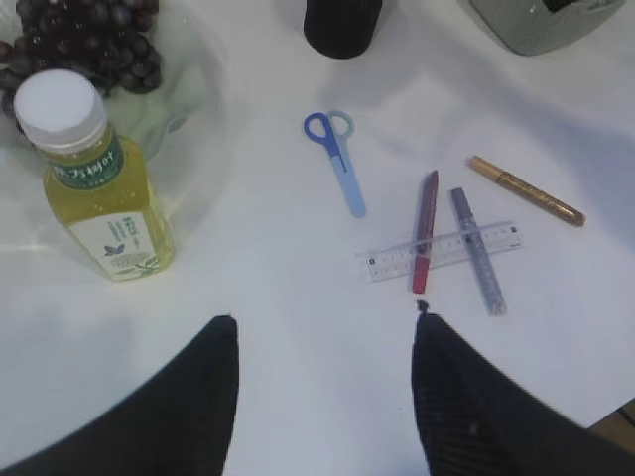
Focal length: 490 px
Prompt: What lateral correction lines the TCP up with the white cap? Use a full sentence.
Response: The side-to-side move that centers the gripper on the white cap is 0.132m to the left.

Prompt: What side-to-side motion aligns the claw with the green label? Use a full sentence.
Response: The left/right gap between the gripper fingers and the green label measures 0.135m to the left.

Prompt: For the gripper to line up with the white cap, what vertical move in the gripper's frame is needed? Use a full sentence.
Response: The up/down offset of the white cap from the tool axis, in the end effector's frame, is 0.035m up.

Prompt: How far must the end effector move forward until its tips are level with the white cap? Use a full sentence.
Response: The along-axis distance from the fingertips to the white cap works out to 0.147m.

